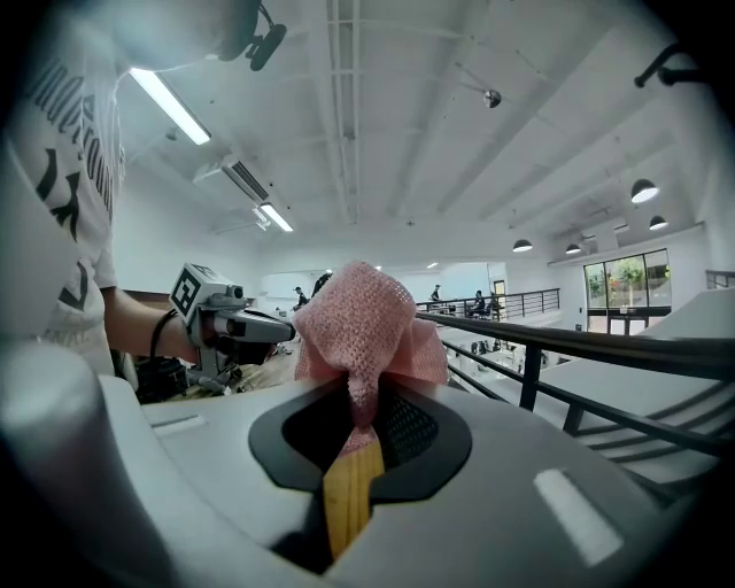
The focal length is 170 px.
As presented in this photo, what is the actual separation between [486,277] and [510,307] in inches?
50.26

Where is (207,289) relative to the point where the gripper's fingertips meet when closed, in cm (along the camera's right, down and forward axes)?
(-21.2, -5.0, 8.0)

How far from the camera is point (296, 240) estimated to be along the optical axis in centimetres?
456.8

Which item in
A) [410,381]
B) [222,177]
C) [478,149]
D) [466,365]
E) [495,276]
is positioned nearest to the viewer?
[410,381]

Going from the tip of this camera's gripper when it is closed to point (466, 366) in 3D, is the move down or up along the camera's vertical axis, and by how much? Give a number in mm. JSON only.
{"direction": "down", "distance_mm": 2094}

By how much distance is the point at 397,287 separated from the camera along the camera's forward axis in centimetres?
10.0

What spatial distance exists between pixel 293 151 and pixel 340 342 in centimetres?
314.8

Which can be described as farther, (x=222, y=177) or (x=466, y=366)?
(x=466, y=366)

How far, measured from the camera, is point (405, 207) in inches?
162.26

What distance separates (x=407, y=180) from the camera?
3.184 metres

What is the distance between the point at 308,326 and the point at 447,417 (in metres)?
0.084

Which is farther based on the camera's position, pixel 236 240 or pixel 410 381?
pixel 236 240

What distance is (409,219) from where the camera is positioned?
14.591 feet

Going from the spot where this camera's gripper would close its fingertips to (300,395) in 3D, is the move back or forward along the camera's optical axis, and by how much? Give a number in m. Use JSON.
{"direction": "back", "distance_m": 0.041}

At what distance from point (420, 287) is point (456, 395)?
5147 millimetres

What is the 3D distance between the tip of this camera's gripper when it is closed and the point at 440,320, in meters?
1.398

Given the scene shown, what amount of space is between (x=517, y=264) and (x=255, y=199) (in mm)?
6951

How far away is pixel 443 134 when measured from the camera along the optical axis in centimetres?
204.3

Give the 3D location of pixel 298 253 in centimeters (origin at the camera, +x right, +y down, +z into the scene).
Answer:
(-195.7, -97.3, 461.9)

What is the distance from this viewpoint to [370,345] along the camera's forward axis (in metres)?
0.094

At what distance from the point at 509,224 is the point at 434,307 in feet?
11.583

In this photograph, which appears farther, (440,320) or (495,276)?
(495,276)

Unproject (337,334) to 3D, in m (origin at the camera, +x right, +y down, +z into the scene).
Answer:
(-0.017, 0.026, 0.095)

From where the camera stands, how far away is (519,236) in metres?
4.314

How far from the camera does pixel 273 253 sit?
4602 mm

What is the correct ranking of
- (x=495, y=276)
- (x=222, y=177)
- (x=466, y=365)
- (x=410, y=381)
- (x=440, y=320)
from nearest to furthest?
(x=410, y=381)
(x=440, y=320)
(x=222, y=177)
(x=466, y=365)
(x=495, y=276)

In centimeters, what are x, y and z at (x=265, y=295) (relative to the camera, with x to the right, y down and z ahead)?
(-307.0, 23.7, 478.2)
